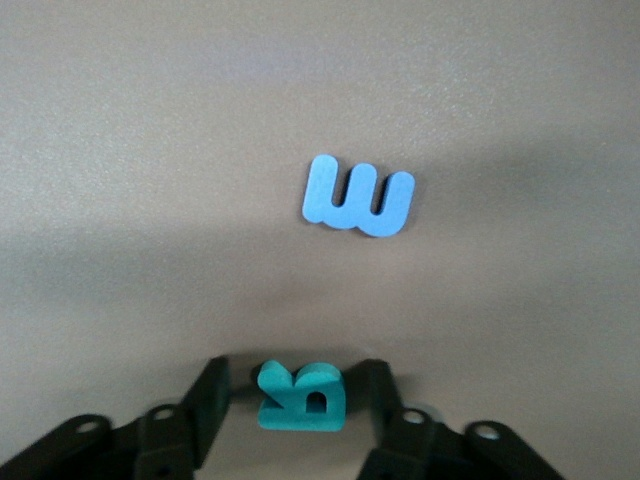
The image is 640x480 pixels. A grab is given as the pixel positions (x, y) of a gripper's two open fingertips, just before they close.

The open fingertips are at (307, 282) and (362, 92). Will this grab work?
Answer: Yes

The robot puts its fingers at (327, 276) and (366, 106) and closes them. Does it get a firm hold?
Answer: Yes

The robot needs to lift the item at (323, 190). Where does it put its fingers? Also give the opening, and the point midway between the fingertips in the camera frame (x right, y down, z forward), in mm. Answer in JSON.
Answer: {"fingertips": [[343, 256], [371, 132]], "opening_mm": 46, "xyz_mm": [12, -17, 141]}

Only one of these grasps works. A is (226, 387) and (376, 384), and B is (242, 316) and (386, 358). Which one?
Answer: A

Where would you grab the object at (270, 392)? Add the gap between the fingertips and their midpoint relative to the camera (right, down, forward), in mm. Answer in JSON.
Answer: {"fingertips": [[300, 445], [302, 337]], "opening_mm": 47, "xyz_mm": [-9, 59, 154]}

